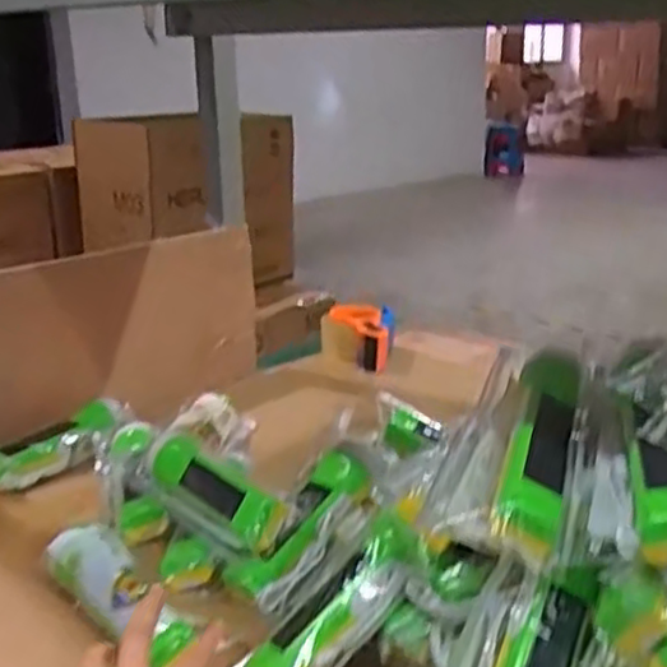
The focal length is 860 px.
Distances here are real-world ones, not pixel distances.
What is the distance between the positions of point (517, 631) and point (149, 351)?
0.76 metres

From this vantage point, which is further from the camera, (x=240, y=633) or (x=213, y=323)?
(x=213, y=323)

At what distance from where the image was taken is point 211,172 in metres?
1.21

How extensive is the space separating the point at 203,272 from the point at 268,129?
168.0 centimetres

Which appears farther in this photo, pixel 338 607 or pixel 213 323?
pixel 213 323

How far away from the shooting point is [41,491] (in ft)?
3.08

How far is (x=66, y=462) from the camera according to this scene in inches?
38.05

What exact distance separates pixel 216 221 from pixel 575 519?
84.7 centimetres

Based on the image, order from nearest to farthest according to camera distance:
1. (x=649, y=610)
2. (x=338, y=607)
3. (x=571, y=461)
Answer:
(x=649, y=610) < (x=571, y=461) < (x=338, y=607)

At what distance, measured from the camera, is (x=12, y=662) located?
745 millimetres

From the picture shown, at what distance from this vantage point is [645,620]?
1.555 ft

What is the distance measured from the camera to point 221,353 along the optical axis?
1.27 metres

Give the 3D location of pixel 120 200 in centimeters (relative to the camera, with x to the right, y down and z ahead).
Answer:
(-62.5, -39.0, 256.3)

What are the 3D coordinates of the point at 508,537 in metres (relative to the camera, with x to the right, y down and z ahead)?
(0.103, 0.120, 0.504)

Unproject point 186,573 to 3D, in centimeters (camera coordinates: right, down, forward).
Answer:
(-12.2, 19.9, 72.2)

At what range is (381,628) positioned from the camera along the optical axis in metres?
0.60

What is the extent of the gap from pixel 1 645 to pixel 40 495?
211mm

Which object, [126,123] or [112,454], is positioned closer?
[112,454]

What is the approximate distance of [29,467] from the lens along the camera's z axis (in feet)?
3.06

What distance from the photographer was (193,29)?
1176 millimetres

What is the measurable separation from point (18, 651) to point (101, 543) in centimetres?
13.0

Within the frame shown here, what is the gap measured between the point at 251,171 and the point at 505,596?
236.1cm

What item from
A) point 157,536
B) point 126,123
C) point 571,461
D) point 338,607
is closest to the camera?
point 571,461
